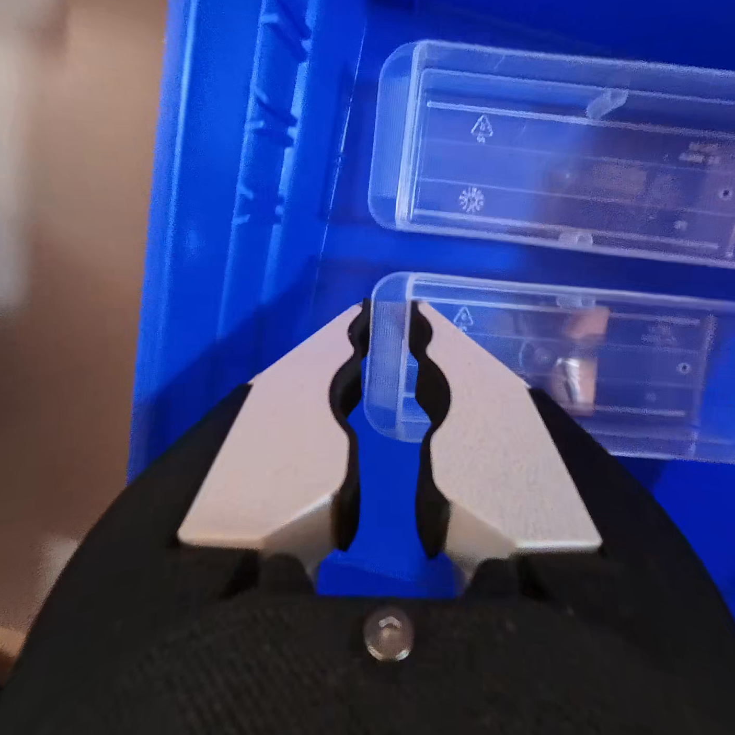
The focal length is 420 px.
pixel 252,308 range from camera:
0.137m.
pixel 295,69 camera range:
0.116m.
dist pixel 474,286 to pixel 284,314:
0.073m.
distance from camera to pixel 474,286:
0.154m.
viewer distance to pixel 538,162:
0.156m.
